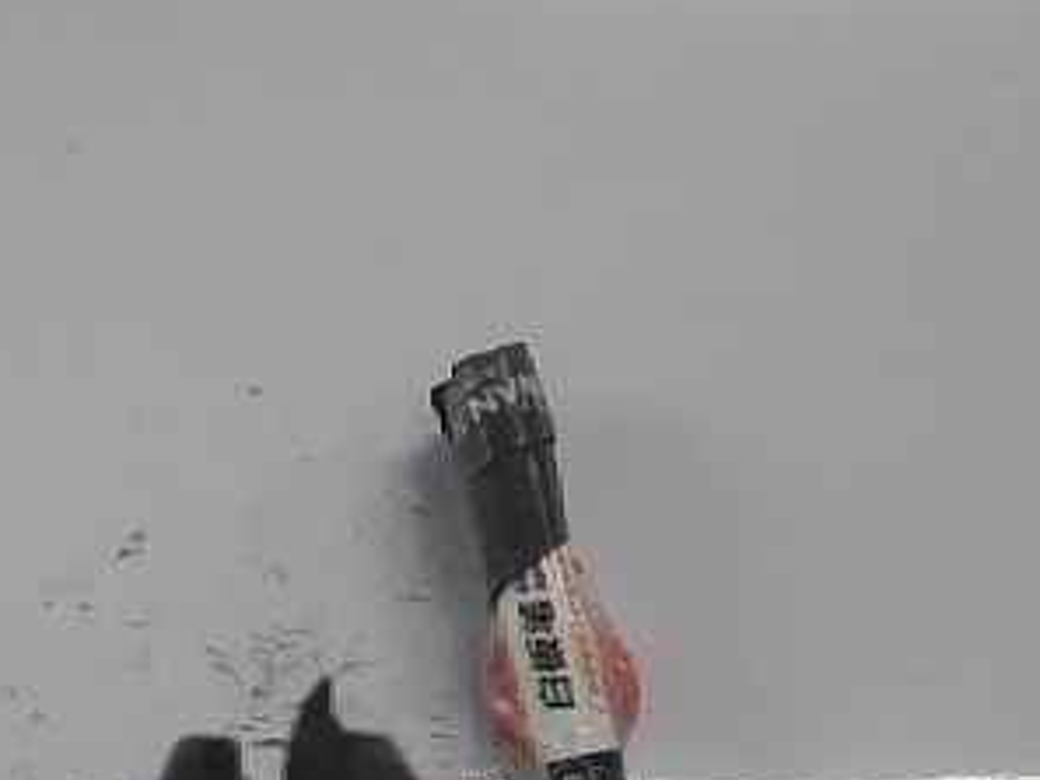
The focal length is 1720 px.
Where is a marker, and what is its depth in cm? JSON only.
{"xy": [558, 676], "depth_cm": 31.7}
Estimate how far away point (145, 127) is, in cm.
37.6
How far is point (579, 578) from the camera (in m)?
0.325
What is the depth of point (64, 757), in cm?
34.2
